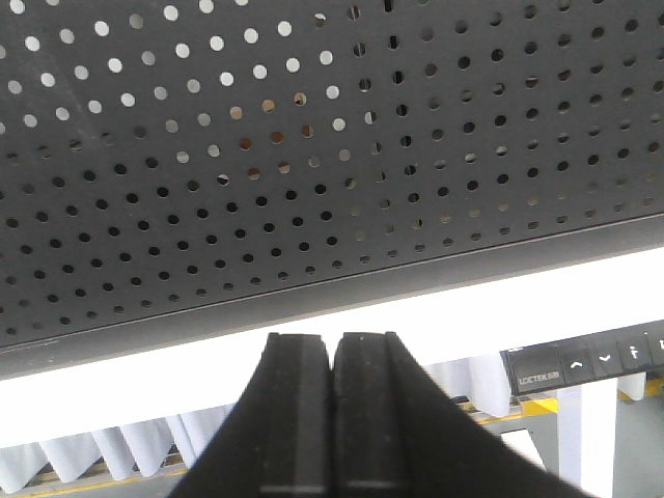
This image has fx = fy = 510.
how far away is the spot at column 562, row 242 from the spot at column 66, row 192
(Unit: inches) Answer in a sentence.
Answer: Measured in 3D, the distance from the spot at column 66, row 192 to the spot at column 562, row 242 is 10.6 inches.
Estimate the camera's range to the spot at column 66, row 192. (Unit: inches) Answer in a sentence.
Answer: The camera sees the spot at column 66, row 192 at a depth of 10.4 inches.
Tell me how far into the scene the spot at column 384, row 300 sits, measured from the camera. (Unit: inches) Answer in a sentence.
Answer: The z-distance from the camera to the spot at column 384, row 300 is 11.9 inches.
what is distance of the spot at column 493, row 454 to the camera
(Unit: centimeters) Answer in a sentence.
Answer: The spot at column 493, row 454 appears at a camera distance of 6.8 centimeters.
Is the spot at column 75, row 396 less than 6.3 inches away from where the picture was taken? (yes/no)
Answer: no
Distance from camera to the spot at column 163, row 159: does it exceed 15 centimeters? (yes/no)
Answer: yes
